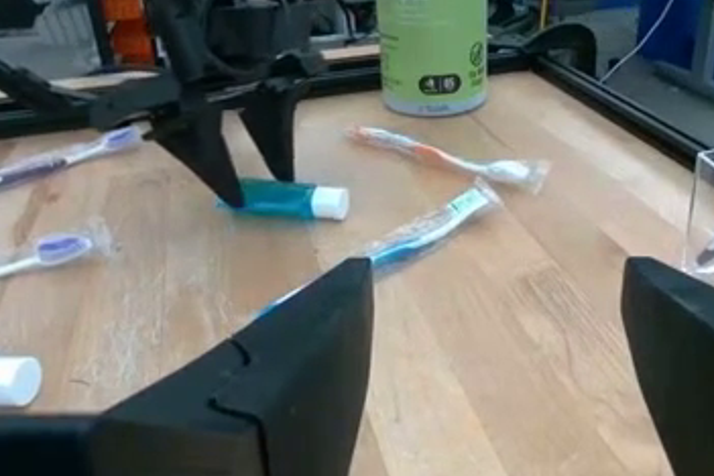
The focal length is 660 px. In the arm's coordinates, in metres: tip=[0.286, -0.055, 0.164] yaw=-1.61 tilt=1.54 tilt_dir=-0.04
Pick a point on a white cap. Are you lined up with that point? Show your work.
White cap: pixel (5, 381)
Going straight down, the gripper lands: below the picture
Offset right in the picture ~ -0.220 m
Offset up in the picture ~ 0.153 m
Picture right, in the arm's axes = (cos(yaw), sin(yaw)) = (cos(-1.61), sin(-1.61)) = (-0.039, -0.999)
Picture up, in the arm's axes = (-sin(yaw), cos(yaw)) = (0.999, -0.039)
Move = offset right * picture right + offset up * picture up = -0.220 * (-0.039, -0.999) + 0.153 * (0.999, -0.039) = (0.161, 0.214) m
New position = tip + move = (0.286, -0.055) + (0.161, 0.214) = (0.447, 0.159) m
Length of the move = sqrt(0.161**2 + 0.214**2) = 0.268 m
Lined up (within 0.02 m)? 0.268 >= 0.02, so no
